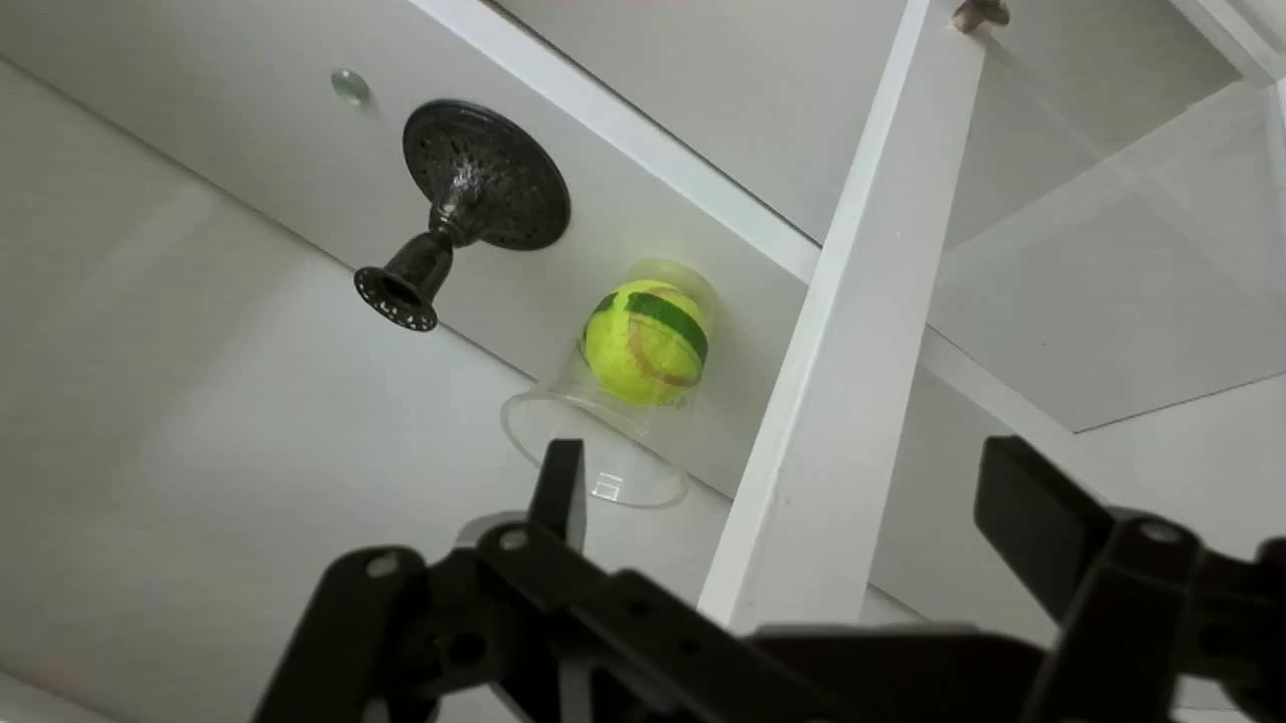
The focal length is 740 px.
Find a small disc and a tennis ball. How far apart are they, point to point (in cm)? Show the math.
Small disc: at (349, 86), depth ~ 35.4 cm
Tennis ball: at (646, 342), depth ~ 34.3 cm
Gap in the image plane ~ 18.8 cm
Depth gap = 35.4 - 34.3 = 1.1 cm
Straight-line distance = sqrt(gap in the image plane**2 + depth gap**2) = sqrt(18.8**2 + 1.1**2) = 18.8 cm
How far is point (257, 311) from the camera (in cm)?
47.1
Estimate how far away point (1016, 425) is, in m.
0.39
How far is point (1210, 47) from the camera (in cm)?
81.8
